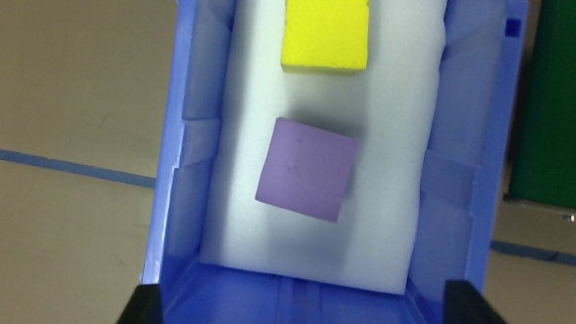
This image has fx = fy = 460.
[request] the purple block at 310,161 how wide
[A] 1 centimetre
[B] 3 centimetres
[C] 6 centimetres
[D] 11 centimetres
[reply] C
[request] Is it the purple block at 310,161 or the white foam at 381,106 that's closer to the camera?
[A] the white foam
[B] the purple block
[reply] B
